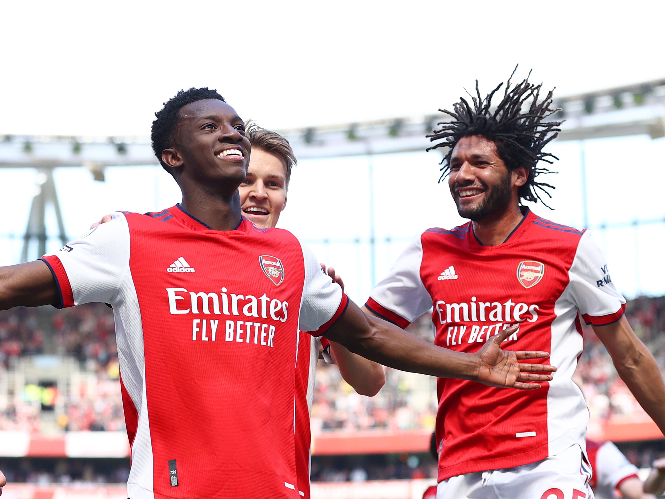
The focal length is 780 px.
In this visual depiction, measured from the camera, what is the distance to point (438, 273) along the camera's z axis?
4.44 metres

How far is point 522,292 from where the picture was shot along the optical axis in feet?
13.8

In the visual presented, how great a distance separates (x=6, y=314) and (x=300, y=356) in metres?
30.8

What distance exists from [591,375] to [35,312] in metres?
22.5

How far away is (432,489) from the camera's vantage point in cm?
666

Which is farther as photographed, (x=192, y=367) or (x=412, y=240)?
(x=412, y=240)

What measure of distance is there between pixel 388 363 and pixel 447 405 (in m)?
1.04

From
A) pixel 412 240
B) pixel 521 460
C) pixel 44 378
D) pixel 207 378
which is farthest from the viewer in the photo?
pixel 44 378

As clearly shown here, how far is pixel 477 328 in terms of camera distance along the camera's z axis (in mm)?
4183

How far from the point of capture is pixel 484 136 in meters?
4.65

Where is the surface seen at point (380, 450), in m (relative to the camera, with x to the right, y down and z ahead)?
(1.41, 5.87, 22.76)

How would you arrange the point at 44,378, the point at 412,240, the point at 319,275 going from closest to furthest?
the point at 319,275
the point at 412,240
the point at 44,378

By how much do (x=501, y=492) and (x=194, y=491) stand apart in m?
1.88

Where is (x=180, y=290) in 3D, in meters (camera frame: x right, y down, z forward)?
(-0.56, 0.15, 2.89)

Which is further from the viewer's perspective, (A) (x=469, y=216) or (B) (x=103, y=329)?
(B) (x=103, y=329)

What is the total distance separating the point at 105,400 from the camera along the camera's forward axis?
2579 centimetres

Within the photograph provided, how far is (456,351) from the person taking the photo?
11.7ft

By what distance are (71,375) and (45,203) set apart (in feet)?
38.1

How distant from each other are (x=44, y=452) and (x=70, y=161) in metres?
13.6

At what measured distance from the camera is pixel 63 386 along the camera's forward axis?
28.4 meters

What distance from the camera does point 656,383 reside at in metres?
4.37

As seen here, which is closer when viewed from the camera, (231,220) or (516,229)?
(231,220)

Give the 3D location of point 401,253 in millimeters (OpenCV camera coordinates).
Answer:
(419, 26, 4703)
